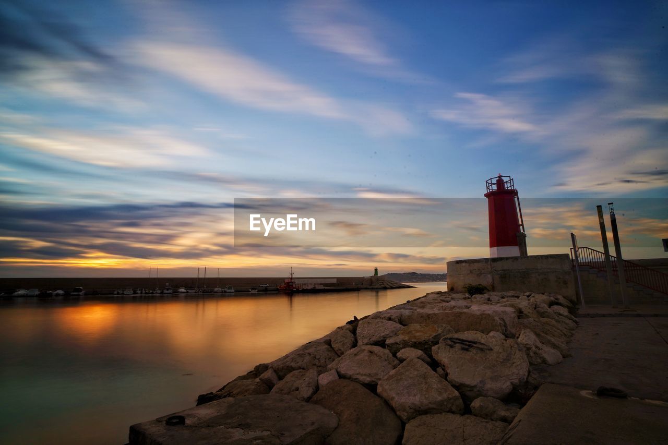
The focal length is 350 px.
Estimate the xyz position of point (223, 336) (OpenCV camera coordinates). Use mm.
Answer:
(-5367, 5506, 17156)

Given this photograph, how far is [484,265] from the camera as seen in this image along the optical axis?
13836mm

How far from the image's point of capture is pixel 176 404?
7.36 m

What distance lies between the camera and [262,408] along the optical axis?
11.9ft

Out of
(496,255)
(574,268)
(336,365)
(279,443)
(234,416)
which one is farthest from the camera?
(496,255)

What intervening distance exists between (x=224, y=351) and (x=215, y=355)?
59 centimetres

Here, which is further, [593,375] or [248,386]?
[248,386]

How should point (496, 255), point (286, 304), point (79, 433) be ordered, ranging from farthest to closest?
point (286, 304) > point (496, 255) > point (79, 433)

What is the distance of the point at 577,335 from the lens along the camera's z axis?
6.13 metres

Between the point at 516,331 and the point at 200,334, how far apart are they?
16360mm

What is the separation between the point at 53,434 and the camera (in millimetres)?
5965

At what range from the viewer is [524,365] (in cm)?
369

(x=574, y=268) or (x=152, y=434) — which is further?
(x=574, y=268)

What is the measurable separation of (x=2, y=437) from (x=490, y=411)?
7693 mm

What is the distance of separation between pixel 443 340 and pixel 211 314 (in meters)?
27.1

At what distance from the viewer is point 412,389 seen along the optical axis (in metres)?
3.59

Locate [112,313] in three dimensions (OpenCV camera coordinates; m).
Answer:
(-18.15, 7.46, 29.11)

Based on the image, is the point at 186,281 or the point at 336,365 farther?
the point at 186,281

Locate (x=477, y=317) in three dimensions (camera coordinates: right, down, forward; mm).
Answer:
(1932, 1281, 4781)

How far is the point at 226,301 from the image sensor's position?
4466 cm

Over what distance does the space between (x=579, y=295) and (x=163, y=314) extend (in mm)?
27449

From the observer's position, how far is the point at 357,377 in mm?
4195

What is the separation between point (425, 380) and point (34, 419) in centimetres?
756
